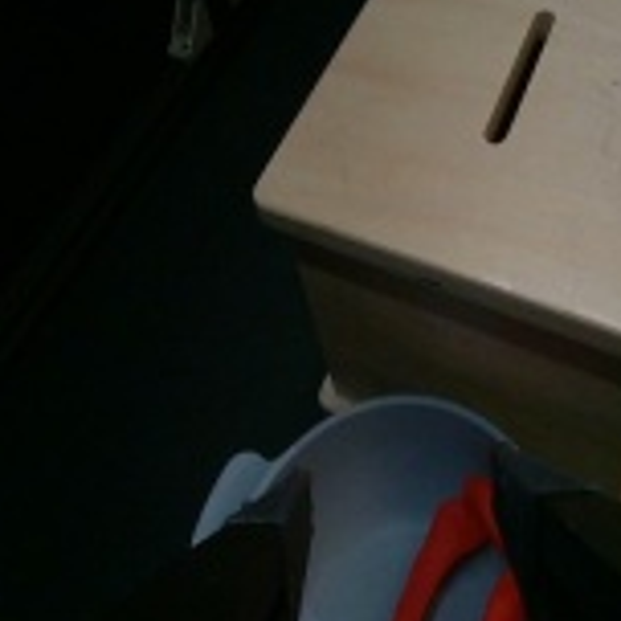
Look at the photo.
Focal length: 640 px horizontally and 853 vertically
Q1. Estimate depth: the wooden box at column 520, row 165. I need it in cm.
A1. 22.3 centimeters

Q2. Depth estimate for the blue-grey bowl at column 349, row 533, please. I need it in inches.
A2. 11.1 inches

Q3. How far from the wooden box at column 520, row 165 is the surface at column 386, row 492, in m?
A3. 0.121 meters

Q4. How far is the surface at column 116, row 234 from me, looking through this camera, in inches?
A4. 17.2 inches

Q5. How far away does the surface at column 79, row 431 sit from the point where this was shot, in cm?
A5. 37.6 centimeters

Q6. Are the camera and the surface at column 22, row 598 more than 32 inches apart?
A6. no

